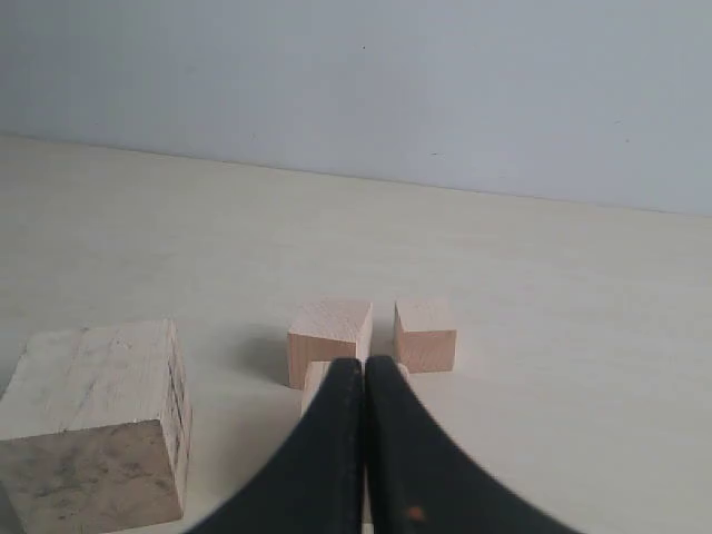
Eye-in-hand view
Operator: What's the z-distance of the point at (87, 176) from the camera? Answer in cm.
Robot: Approximately 71.1 centimeters.
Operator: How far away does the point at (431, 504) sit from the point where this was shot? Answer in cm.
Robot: 6.6 centimeters, roughly.
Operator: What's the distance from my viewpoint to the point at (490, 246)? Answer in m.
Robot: I'd say 0.568 meters.
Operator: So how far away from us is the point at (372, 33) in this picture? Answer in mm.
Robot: 634 millimeters.
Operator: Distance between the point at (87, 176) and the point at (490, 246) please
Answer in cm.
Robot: Somewhere around 51.2 centimeters.
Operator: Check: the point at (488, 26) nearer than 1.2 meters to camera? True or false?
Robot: True.
